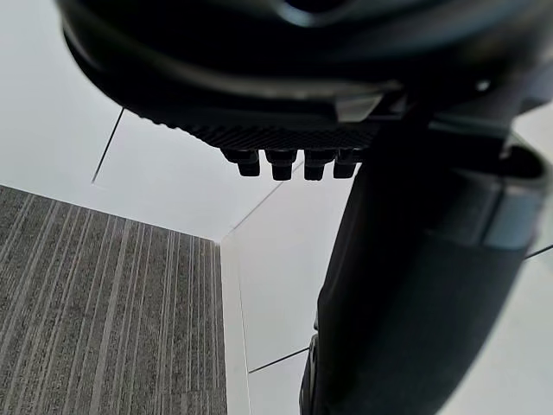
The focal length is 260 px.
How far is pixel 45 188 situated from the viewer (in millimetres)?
599

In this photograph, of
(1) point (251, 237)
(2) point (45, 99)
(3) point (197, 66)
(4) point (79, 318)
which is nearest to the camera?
(3) point (197, 66)

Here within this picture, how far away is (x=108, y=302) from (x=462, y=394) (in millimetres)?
682

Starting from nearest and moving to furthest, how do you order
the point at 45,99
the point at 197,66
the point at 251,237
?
1. the point at 197,66
2. the point at 45,99
3. the point at 251,237

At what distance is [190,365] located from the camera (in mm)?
633

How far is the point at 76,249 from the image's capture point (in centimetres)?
60.6

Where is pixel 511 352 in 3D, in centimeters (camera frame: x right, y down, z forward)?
(25.5, 15.2, 29.4)

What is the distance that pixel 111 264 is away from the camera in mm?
640

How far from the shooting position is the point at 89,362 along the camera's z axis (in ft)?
1.678

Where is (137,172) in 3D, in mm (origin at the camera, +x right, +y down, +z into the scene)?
(-356, -113, 614)

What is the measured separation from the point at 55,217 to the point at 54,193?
5.8 centimetres

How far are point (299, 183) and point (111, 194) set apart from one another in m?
0.475

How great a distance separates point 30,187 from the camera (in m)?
0.587

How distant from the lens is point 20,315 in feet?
1.572

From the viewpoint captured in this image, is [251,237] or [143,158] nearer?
[143,158]

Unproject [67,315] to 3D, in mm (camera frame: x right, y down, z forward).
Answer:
(-454, 196, 530)

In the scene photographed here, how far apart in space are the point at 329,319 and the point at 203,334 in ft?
2.413

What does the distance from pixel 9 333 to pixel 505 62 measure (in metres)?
0.718

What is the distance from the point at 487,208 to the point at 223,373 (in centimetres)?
77.5

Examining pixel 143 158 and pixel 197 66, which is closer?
pixel 197 66

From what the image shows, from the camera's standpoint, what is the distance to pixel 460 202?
0.141 ft

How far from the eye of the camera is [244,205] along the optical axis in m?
0.777

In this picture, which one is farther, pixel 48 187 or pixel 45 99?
pixel 48 187
